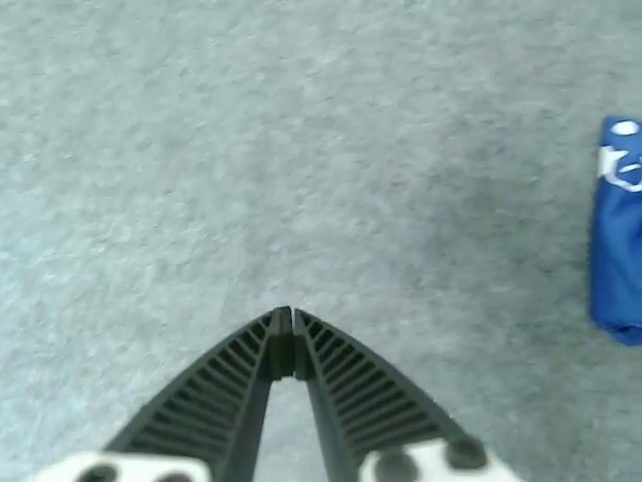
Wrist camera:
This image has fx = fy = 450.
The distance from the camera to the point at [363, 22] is 365 mm.
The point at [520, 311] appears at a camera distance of 303 mm.
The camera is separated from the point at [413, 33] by 357 mm.
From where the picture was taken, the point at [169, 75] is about 378 mm away.
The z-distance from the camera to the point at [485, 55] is 345 mm.
